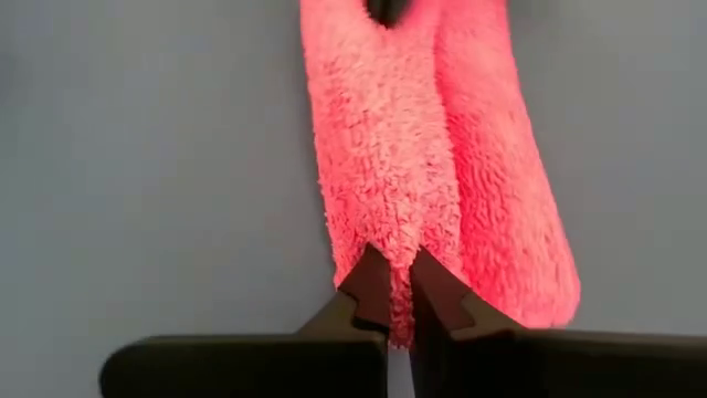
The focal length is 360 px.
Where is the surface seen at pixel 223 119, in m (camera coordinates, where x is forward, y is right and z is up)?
(0.132, -0.048, 0.030)

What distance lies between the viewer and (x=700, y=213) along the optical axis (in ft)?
0.502

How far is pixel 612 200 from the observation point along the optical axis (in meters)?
0.149

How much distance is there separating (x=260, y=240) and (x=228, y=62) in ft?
0.237

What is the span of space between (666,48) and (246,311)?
0.235m

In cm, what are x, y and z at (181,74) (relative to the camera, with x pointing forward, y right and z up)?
(13.4, -6.5, 4.7)

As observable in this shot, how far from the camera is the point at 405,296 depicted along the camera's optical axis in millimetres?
86

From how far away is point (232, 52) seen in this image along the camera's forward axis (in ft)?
0.463

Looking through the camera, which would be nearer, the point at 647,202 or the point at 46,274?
the point at 46,274

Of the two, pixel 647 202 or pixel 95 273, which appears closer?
pixel 95 273

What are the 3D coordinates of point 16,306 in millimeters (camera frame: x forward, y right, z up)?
(102, -98, -31)

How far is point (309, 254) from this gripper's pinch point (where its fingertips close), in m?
0.029

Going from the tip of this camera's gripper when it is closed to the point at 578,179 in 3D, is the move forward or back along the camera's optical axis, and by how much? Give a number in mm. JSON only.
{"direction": "forward", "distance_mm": 41}

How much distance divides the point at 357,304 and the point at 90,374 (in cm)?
9.0

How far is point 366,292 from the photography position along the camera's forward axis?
0.073 m

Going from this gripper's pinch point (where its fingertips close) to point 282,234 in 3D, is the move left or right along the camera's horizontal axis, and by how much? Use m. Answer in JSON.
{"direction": "left", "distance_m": 0.035}

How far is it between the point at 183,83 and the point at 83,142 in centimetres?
3.9

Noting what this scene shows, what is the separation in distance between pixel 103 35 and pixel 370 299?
142mm

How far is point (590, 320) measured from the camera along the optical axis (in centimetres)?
13.1

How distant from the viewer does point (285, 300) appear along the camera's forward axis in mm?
117

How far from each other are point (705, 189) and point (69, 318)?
0.249 metres

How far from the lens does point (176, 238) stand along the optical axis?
0.381ft

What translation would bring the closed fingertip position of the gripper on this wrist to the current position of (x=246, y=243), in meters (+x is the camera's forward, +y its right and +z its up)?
(0.011, -0.047, 0.004)

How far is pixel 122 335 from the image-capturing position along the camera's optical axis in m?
0.105
